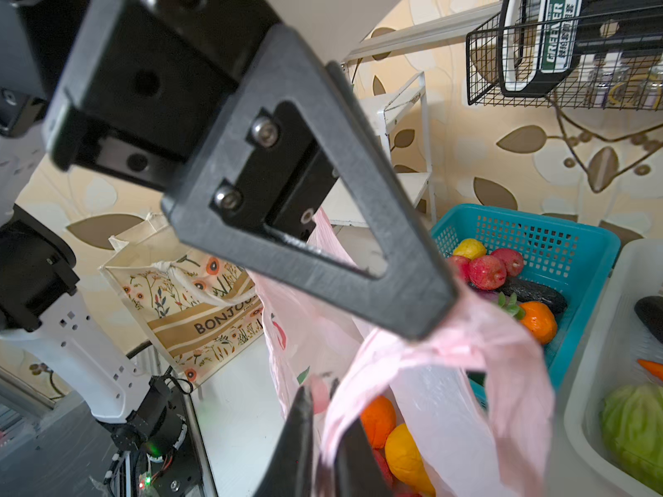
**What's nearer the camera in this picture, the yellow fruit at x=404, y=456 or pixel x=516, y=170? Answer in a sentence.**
For the yellow fruit at x=404, y=456 versus pixel x=516, y=170, closer to the camera is the yellow fruit at x=404, y=456.

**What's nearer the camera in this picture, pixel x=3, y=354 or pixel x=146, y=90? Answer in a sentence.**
For pixel x=3, y=354 versus pixel x=146, y=90, closer to the camera is pixel x=146, y=90.

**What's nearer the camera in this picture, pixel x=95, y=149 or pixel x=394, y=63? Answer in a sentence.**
For pixel x=95, y=149 versus pixel x=394, y=63, closer to the camera is pixel x=95, y=149.

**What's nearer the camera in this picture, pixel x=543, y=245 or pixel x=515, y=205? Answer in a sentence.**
For pixel x=543, y=245 versus pixel x=515, y=205, closer to the camera is pixel x=543, y=245.

